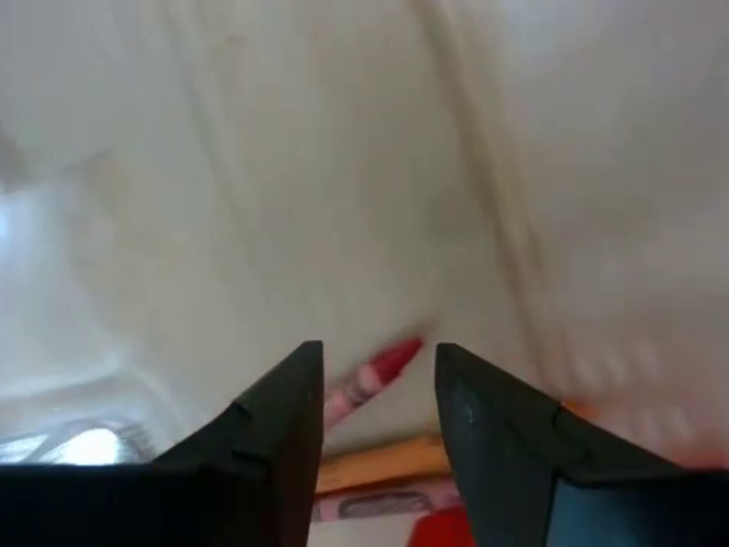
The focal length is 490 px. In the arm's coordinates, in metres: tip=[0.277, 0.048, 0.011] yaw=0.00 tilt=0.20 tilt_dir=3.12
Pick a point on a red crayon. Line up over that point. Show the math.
Red crayon: pixel (374, 374)
Spot straight below the gripper: (391, 325)
Error right in the image ≈ -0.004 m
Error up in the image ≈ -0.013 m
Image right, in the arm's axes = (cos(yaw), sin(yaw)) = (cos(0.00), sin(0.00)) = (1.000, 0.000)
Image up, in the arm's axes = (-sin(yaw), cos(yaw)) = (0.000, 1.000)
Move = error right * image right + error up * image up = -0.004 * (1.000, 0.000) + (-0.013) * (0.000, 1.000) = (-0.004, -0.013) m
Target = tip + move = (0.277, 0.048) + (-0.004, -0.013) = (0.273, 0.035) m
Length of the move = sqrt((-0.004)^2 + (-0.013)^2) = 0.014 m
Already lined up (within 0.02 m)? 0.014 < 0.02, so yes
